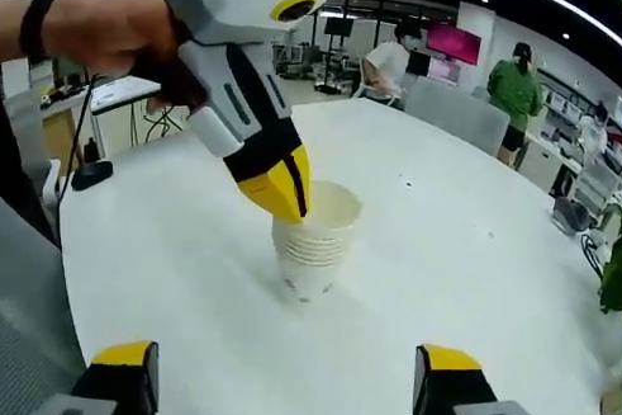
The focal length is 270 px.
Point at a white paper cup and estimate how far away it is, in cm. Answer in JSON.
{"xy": [313, 248], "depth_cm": 21.2}
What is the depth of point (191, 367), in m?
0.215
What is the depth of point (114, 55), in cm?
11.4
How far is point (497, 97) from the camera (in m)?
1.557
